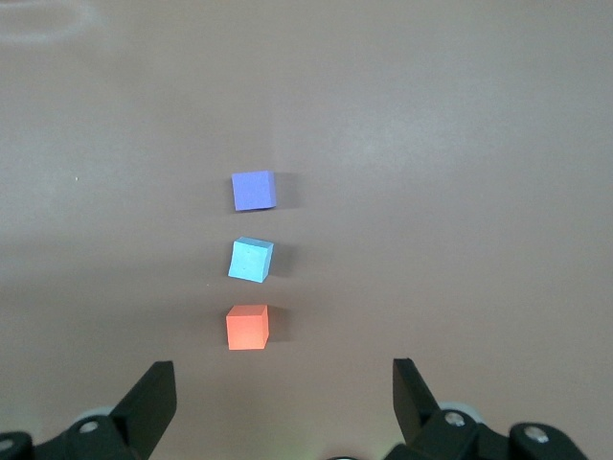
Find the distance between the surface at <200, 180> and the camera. The depth is 66.7 centimeters.
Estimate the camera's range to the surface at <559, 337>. 66.0 centimeters, roughly.
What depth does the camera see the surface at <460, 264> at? 65.5 centimeters or so.
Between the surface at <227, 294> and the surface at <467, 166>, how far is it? 48.6 centimeters or so.
